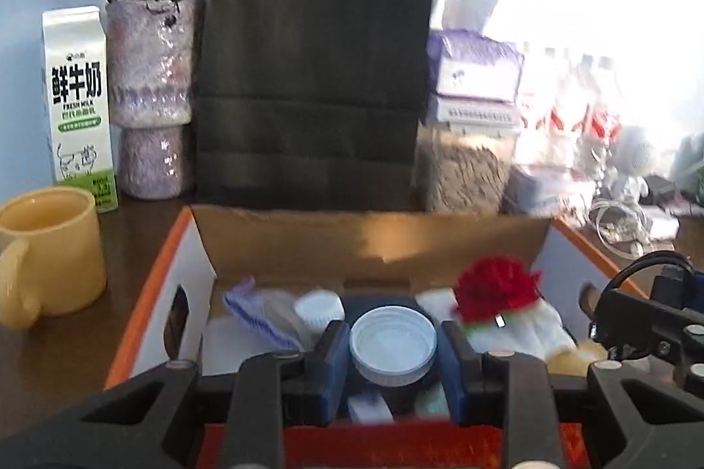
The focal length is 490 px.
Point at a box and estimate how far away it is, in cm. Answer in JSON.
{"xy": [75, 39], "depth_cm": 41.5}
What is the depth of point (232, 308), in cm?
27.3
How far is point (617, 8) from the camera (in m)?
0.643
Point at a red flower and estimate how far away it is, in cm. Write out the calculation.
Location: (497, 285)
Endpoints: (455, 293), (538, 283)
Span in the image = sqrt((538 - 455)^2 + (293 - 283)^2) = 84 px
Physical span: about 5.2 cm
Depth = focal length * physical span / span in the image = 490 * 5.2 / 84 = 30.3 cm
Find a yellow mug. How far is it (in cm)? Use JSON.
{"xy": [49, 267], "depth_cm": 30.2}
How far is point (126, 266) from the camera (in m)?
0.408
